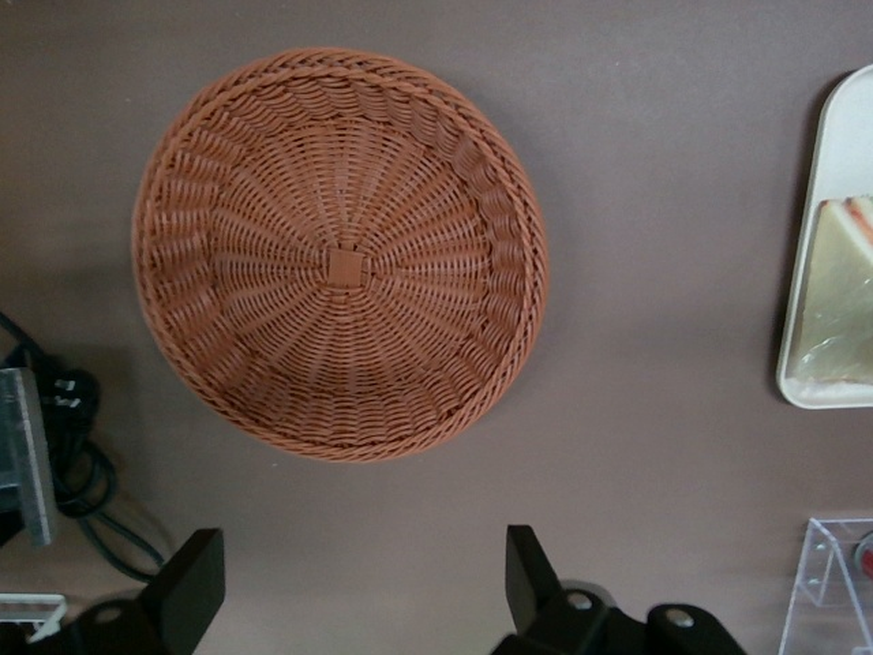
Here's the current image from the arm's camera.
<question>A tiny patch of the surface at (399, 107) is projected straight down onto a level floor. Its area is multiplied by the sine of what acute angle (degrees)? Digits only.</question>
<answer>26</answer>
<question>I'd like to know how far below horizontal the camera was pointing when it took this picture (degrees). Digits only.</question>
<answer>72</answer>
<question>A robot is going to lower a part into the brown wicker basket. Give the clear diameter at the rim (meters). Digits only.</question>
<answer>0.273</answer>
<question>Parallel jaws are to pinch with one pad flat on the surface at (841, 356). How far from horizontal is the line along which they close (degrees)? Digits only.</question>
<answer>84</answer>
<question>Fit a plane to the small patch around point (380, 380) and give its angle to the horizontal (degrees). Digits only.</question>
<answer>0</answer>
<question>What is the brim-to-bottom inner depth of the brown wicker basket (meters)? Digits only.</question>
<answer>0.044</answer>
